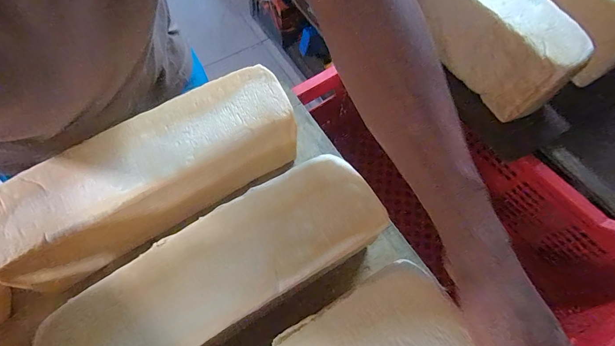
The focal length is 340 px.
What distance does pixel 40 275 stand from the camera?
327 millimetres

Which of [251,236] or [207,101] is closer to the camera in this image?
[251,236]

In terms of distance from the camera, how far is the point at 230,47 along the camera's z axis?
1.617m

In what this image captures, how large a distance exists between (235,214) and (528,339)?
243 mm

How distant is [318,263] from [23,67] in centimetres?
28.5

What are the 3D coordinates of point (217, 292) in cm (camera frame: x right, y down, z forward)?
(-7.9, 10.5, 29.5)

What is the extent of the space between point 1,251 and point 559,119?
26.64 inches

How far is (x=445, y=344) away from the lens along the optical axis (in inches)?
11.26

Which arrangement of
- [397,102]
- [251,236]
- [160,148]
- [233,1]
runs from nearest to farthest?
1. [397,102]
2. [251,236]
3. [160,148]
4. [233,1]

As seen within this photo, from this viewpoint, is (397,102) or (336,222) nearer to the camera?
(397,102)

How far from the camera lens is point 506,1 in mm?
461

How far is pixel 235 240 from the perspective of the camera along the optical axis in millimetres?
314

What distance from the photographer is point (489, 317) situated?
0.237 meters

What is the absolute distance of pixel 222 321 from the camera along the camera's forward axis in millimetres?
287

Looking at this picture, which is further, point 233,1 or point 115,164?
point 233,1

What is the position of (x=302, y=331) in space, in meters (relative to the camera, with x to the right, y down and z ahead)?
(-0.005, 0.134, 0.291)

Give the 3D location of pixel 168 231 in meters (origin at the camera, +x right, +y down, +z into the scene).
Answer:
(-0.175, 0.073, 0.418)

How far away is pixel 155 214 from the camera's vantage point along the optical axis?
14.49 inches

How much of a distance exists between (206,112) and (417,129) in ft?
0.744

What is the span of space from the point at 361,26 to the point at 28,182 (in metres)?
0.353

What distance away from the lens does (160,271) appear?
0.301m

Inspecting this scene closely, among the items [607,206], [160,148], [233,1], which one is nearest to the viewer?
[160,148]

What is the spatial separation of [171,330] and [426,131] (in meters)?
0.262
